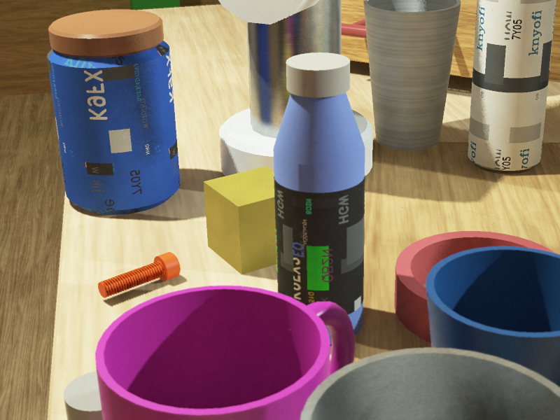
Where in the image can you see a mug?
(220, 355)

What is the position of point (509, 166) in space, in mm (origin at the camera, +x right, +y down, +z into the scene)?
(164, -31, 665)

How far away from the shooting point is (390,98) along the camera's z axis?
70.3 centimetres

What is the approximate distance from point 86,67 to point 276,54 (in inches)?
5.02

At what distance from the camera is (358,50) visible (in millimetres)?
893

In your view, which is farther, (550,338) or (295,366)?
(295,366)

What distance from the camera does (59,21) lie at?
61.5 cm

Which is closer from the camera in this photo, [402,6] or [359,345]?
[359,345]

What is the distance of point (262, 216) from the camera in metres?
0.543

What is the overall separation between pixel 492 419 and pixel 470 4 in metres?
0.587

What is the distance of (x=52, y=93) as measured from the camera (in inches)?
24.22

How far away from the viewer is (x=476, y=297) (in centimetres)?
38.0

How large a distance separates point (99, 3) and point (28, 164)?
805 mm

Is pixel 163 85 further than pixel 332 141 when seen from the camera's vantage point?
Yes

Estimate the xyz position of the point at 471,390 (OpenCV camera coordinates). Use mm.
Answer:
(60, 57, 292)

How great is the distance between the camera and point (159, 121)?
61.7cm

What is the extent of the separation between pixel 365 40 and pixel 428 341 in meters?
0.471

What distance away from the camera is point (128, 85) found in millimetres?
592

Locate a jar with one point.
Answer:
(114, 110)
